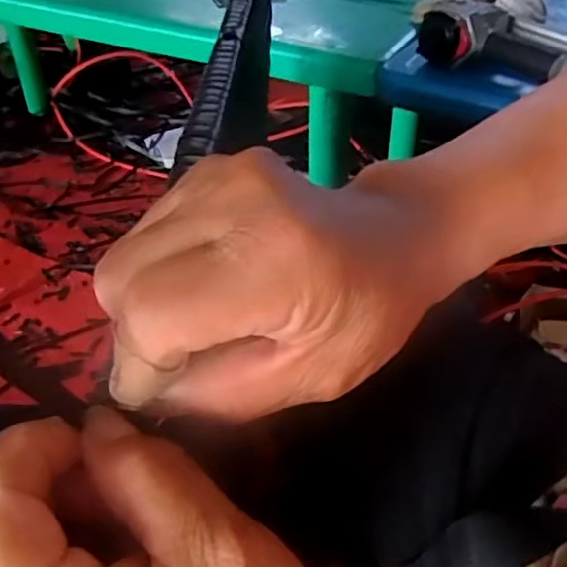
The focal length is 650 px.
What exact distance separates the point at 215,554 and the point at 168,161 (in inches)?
57.61

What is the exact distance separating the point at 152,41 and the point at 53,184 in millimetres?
722

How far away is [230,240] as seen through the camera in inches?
6.15

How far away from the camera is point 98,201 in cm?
141.7

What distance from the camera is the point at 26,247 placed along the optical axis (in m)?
1.34

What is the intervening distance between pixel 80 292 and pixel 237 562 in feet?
3.52

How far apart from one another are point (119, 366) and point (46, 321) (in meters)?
1.03

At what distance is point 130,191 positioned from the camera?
57.35 inches

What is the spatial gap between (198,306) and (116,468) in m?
0.04

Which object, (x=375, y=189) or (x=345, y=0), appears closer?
(x=375, y=189)

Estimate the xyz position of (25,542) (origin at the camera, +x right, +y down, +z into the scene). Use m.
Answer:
(-0.053, 0.054, 0.135)

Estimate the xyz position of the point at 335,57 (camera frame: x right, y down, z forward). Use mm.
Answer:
(65, -273, 787)

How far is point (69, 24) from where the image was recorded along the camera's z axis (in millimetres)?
928

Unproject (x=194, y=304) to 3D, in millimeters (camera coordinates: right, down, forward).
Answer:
(-21, 5, 152)

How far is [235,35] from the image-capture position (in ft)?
1.38

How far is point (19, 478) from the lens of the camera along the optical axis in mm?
146

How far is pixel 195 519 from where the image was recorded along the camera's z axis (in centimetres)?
14.7

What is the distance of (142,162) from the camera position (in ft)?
5.09

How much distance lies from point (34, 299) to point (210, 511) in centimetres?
109.2
